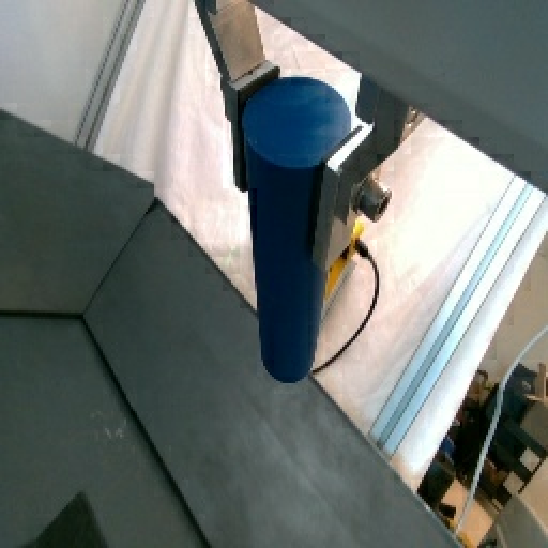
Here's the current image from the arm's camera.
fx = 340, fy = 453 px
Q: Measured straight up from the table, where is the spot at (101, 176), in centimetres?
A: About 14.3 cm.
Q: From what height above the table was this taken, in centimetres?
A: About 30.9 cm.
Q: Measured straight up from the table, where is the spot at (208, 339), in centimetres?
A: About 9.1 cm.
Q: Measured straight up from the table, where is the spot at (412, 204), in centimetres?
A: About 37.3 cm.
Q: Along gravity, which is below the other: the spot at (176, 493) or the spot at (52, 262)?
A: The spot at (176, 493).
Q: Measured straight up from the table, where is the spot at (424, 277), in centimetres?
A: About 31.1 cm.
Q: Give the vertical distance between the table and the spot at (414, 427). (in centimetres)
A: About 17.1 cm.
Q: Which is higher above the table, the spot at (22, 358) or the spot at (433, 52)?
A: The spot at (433, 52).
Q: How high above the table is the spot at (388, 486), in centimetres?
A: About 12.9 cm.
